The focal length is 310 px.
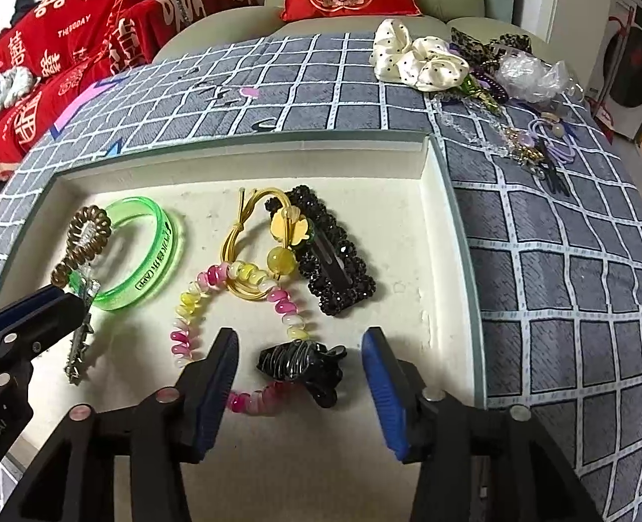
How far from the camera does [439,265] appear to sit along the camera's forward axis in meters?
0.143

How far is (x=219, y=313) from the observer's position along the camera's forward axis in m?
0.143

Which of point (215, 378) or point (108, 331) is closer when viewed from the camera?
point (215, 378)

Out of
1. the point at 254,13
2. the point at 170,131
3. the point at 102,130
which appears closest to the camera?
the point at 170,131

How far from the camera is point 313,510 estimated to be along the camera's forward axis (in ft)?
0.317

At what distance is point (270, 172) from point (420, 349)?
0.429 ft

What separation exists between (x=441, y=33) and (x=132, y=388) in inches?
34.16

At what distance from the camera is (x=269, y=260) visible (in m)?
0.142

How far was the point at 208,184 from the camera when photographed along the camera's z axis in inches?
7.41

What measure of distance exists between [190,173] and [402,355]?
16.6cm

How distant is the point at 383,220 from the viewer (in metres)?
0.166

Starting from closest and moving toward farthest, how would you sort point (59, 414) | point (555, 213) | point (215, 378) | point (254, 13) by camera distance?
point (215, 378)
point (59, 414)
point (555, 213)
point (254, 13)

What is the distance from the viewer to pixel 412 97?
0.230 metres

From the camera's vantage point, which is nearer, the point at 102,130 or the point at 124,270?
the point at 124,270

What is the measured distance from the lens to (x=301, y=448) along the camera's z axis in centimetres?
11.1

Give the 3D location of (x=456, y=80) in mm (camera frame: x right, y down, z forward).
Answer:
(116, -149, 208)

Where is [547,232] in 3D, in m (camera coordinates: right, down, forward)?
(0.140, -0.017, 0.152)

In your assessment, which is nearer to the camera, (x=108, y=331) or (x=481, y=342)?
(x=481, y=342)

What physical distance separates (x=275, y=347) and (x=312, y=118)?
17.3 centimetres

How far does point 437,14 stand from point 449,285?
3.319ft

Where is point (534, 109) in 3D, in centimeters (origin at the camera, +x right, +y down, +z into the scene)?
(21.3, -14.7, 22.2)

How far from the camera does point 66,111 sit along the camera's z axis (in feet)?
1.108
